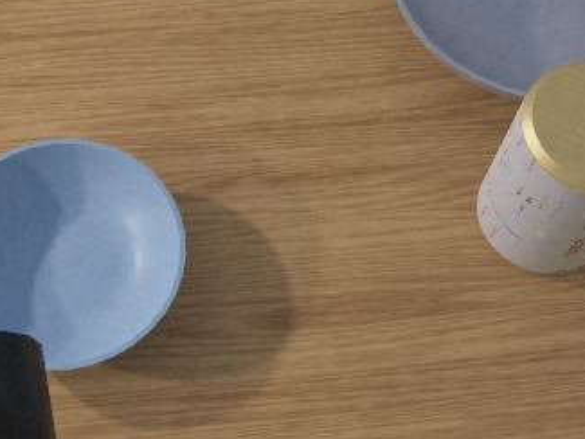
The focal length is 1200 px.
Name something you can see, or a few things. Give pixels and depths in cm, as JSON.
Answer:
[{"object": "can", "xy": [573, 166], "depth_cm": 57.5}]

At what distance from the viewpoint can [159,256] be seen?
0.640 metres

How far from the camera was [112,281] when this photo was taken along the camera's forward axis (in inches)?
25.41

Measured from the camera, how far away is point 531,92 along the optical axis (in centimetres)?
59.2

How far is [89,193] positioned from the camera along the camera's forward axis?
2.161ft

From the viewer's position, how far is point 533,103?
1.927ft
